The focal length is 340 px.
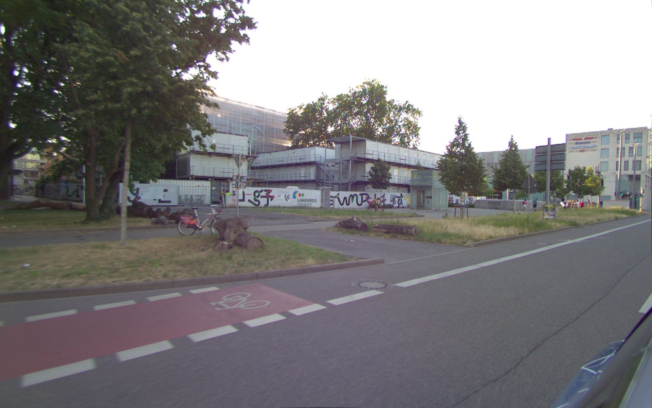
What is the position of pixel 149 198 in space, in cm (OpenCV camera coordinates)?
(-1647, -15, 3234)

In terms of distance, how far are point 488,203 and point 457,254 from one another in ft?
141

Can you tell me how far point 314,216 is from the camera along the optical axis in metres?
20.4

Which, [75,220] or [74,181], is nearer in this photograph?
[75,220]

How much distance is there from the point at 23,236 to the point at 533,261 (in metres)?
15.0

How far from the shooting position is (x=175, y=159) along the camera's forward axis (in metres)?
45.7

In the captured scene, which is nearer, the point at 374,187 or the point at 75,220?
the point at 75,220

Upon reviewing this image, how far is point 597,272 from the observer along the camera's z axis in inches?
284

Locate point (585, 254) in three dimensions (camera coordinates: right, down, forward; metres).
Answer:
(7.50, 1.48, 9.57)

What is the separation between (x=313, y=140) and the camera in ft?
214

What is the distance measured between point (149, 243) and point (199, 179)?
32467 mm

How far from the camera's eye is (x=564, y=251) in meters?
10.2

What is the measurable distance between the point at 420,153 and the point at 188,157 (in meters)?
33.9

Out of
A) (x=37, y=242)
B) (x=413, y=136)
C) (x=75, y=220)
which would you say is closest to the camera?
(x=37, y=242)

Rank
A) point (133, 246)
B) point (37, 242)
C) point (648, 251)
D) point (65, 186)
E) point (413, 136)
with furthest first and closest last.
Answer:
1. point (413, 136)
2. point (65, 186)
3. point (648, 251)
4. point (37, 242)
5. point (133, 246)

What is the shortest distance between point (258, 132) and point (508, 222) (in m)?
67.1

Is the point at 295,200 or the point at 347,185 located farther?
the point at 347,185

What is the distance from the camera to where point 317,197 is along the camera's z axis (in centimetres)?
3875

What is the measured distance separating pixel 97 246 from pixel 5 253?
5.79 feet

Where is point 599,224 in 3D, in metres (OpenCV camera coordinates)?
(17.35, 1.48, 21.05)

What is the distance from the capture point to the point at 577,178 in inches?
1512

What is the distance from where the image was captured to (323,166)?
5603 centimetres

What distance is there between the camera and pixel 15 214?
18.0m
